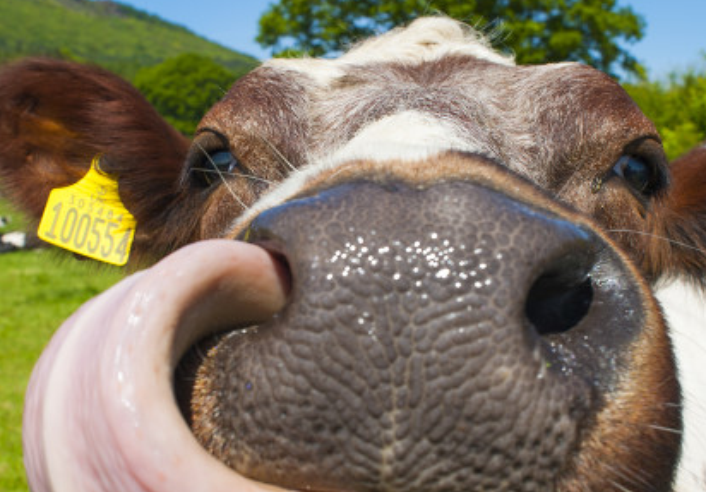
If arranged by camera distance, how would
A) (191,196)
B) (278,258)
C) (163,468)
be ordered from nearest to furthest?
1. (163,468)
2. (278,258)
3. (191,196)

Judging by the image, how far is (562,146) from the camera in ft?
7.33

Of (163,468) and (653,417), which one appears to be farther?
(653,417)

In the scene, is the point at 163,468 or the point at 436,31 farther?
the point at 436,31

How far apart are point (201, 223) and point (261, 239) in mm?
1538

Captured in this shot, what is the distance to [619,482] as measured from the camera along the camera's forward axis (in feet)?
4.01

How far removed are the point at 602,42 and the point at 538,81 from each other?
96.8 feet

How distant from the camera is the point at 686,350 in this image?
3.32 metres

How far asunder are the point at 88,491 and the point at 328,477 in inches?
12.4

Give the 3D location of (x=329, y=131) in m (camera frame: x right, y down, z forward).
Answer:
(-0.06, -0.30, 2.20)

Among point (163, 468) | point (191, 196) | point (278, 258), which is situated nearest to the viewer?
point (163, 468)

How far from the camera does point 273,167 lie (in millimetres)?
2342

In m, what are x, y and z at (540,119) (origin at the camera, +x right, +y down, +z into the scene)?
(0.52, -0.35, 2.26)

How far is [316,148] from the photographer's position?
2204mm

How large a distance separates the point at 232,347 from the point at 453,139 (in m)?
0.72

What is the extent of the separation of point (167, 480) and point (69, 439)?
0.54 ft

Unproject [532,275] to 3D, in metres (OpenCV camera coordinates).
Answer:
(0.26, 0.04, 1.15)

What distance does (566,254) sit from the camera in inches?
47.3

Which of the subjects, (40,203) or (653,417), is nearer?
(653,417)

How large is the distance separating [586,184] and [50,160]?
89.2 inches

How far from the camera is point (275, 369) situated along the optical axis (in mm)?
1163

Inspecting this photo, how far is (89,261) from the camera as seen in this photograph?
3.39m

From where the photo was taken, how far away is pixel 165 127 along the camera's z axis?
10.4 ft
